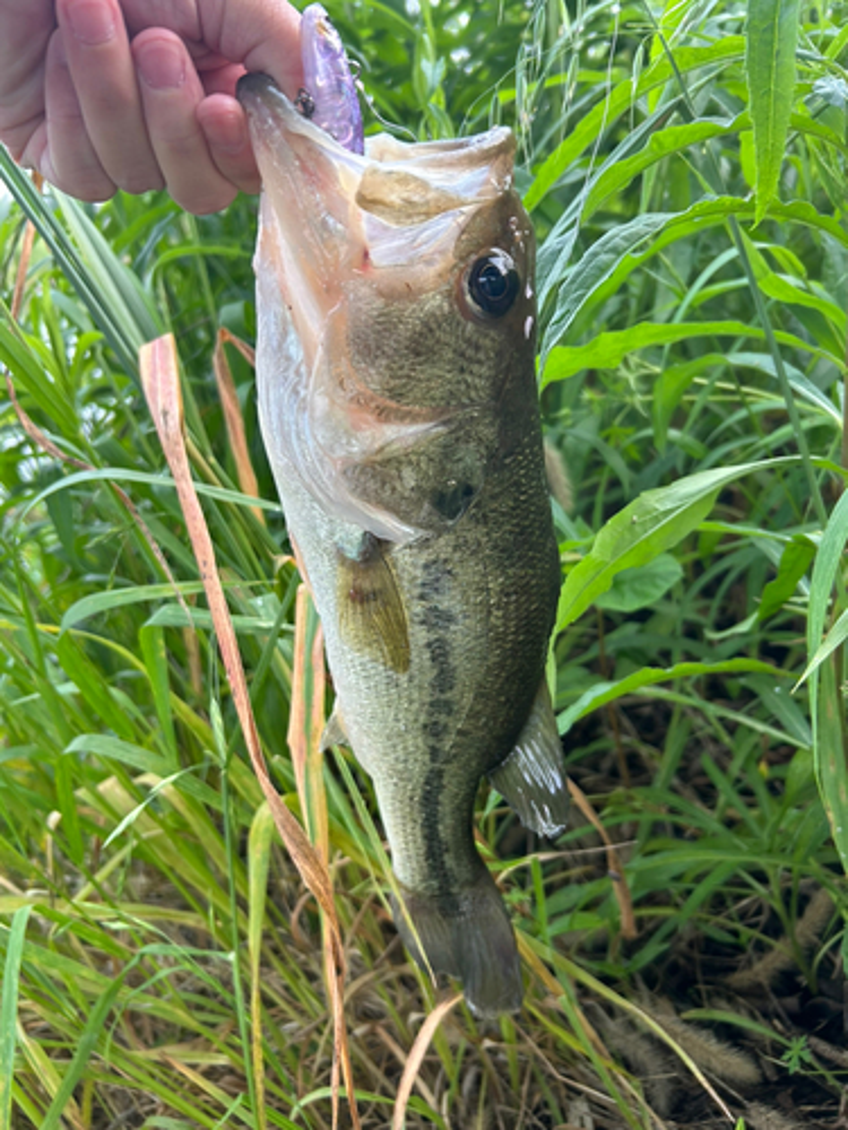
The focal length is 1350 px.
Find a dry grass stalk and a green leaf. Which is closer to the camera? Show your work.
Dry grass stalk: pixel (609, 862), depth ≈ 63.1 cm
Green leaf: pixel (652, 337), depth ≈ 52.5 cm
Compare the depths: 52.5 < 63.1
Closer: green leaf
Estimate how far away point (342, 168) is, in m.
0.408
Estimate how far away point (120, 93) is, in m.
0.466
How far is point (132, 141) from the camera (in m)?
0.487
